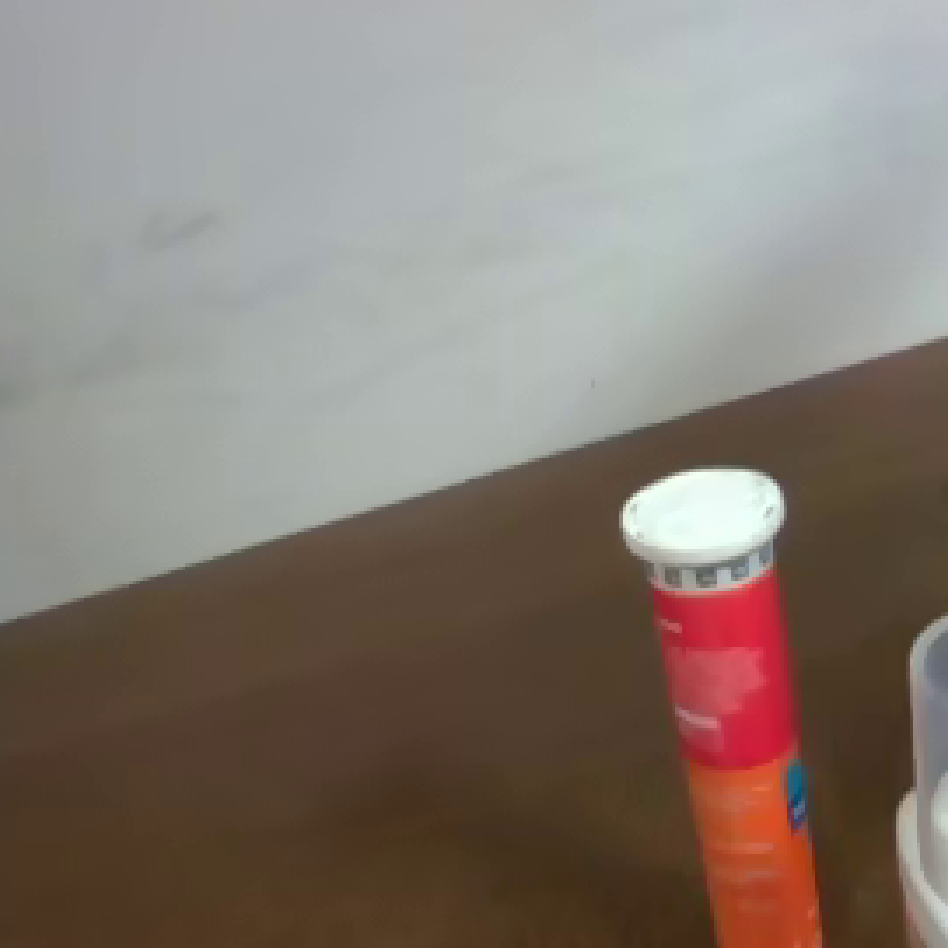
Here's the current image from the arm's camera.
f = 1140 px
will need to grip the white cap at [701, 515], how wide is it
[meters] Digits only.
=> 0.034
